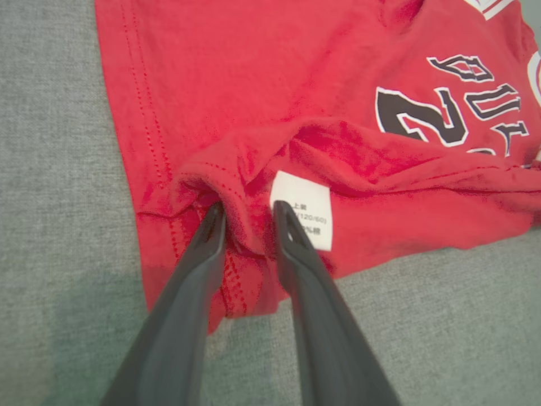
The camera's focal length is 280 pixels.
Of the pair the red hem @ column 243, row 168 and the spot at pixel column 367, row 139, the one farther out is the spot at pixel column 367, row 139.
The depth gap between the spot at pixel column 151, row 286 and the farther spot at pixel column 410, row 311 is 47 mm.
Out of the spot at pixel column 279, row 77 and the spot at pixel column 85, row 76, closest to the camera is the spot at pixel column 85, row 76.
Straight-line distance, the red hem @ column 243, row 168 to the spot at pixel column 410, row 311: 107 mm.
Between the spot at pixel column 319, row 80 and the spot at pixel column 157, row 95, the one that comes first in depth is the spot at pixel column 157, row 95.
